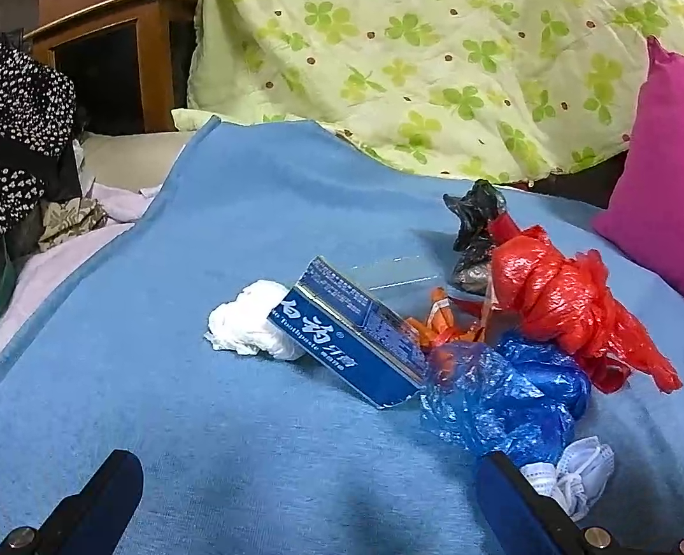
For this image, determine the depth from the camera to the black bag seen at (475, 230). 364 millimeters
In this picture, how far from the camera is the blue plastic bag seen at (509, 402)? 178 millimeters
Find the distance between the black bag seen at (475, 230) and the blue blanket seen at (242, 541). 326 millimeters
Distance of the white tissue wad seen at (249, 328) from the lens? 245 millimeters
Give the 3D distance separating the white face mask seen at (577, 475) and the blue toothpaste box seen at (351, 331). 149 millimeters
